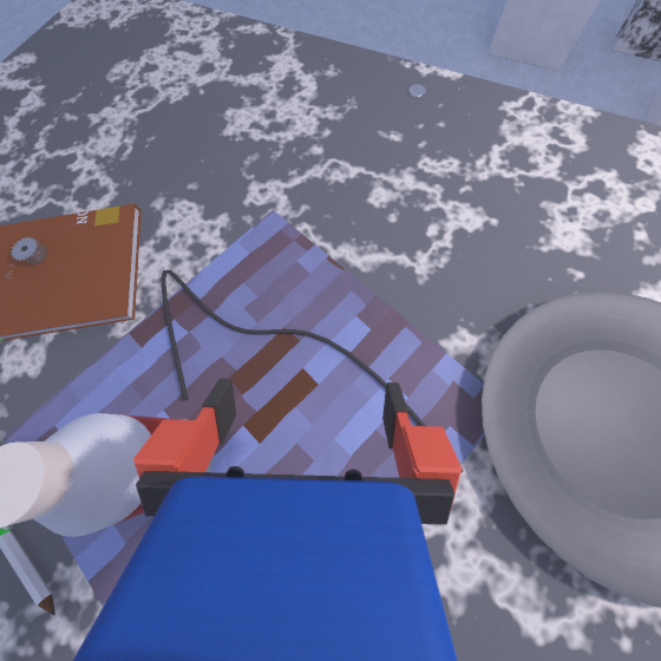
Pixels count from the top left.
[request] What's the camera's distance to the gear at (30,252), in cm?
[reply] 28.2 cm.
[request] Say which is more distant from the camera: the coin at (417,91) or the plate at (584,433).
[reply] The coin.
[request] How far from the bottle at (77,475) is the pencil at (26,570), in cm?
[reply] 16.7 cm.
[request] What's the length of the vector from the plate at (584,433) to the book at (71,273), in cm?
[reply] 44.5 cm.
[request] What distance is the bottle at (77,475) from the camera at, in cm?
[reply] 13.3 cm.
[request] camera distance: the book at (71,273) less than pixel (285,106)? Write 1 for yes and 0 for no.
[reply] 1
[request] From the gear at (30,252), how far is the coin at (417,91), in cm?
[reply] 42.2 cm.
